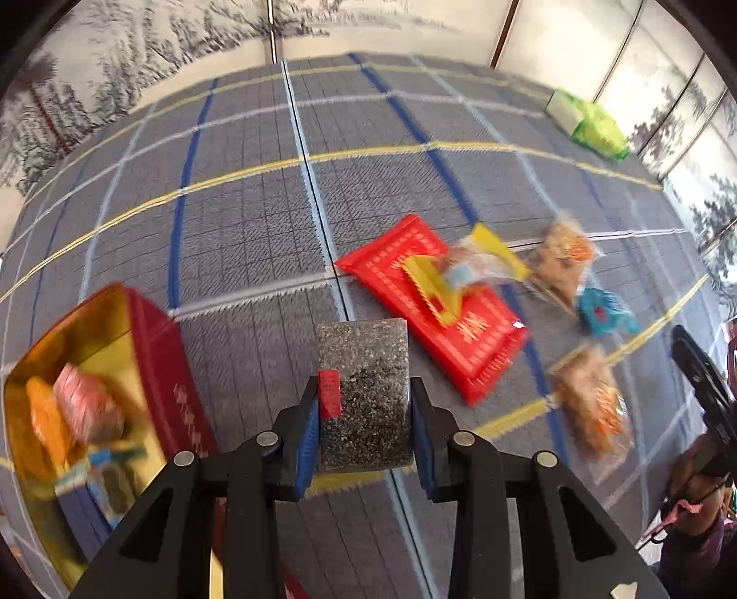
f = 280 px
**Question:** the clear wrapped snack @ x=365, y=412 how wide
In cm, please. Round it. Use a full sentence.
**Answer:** The estimated width of the clear wrapped snack @ x=365, y=412 is 3cm.

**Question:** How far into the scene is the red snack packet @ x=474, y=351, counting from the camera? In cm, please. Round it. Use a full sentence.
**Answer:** In this image, the depth of the red snack packet @ x=474, y=351 is roughly 14cm.

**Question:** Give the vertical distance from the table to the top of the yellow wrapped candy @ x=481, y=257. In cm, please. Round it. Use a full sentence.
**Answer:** The top of the yellow wrapped candy @ x=481, y=257 is 4cm above the table.

